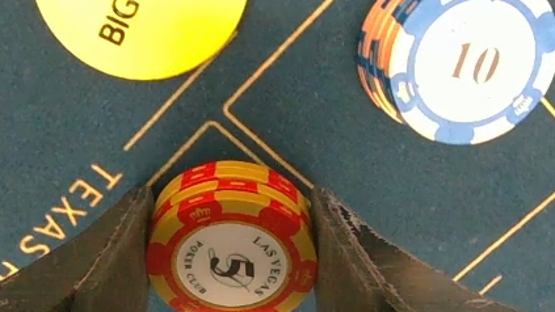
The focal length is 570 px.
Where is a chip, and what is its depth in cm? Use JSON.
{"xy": [475, 39], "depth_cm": 12.5}
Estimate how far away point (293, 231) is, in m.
0.129
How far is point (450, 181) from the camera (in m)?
0.157
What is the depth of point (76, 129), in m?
0.141
